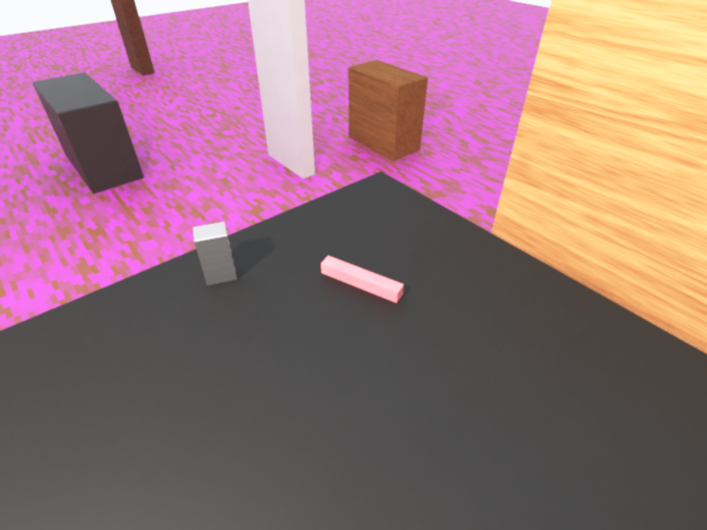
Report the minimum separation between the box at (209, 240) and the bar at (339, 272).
3.2 in
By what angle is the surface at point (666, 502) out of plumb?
90°
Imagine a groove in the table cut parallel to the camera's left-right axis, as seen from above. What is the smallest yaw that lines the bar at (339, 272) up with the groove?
30°
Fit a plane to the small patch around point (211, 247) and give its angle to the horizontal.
90°
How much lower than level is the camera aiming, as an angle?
41°
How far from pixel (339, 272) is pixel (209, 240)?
4.8 in
